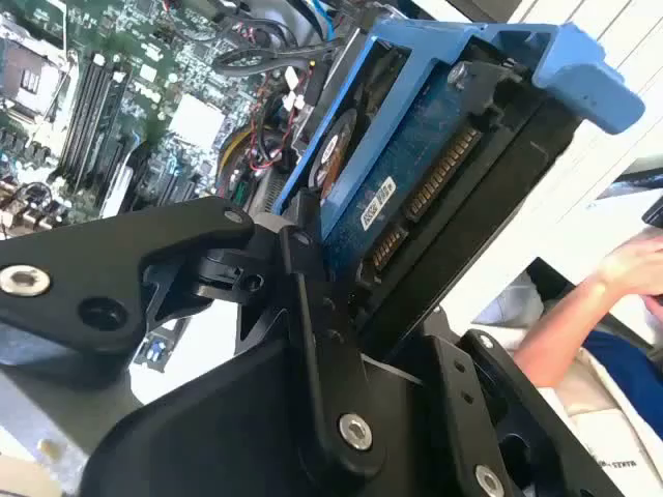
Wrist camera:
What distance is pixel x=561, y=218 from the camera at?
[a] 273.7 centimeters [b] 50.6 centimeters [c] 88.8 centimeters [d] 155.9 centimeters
b
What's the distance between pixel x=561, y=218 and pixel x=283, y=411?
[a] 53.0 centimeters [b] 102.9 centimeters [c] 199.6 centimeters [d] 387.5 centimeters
a
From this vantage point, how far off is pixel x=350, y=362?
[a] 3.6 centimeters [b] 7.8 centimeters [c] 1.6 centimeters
b
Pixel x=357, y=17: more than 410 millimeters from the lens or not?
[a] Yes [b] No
b
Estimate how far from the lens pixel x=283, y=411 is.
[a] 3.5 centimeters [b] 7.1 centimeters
b
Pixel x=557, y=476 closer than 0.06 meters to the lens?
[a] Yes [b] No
b
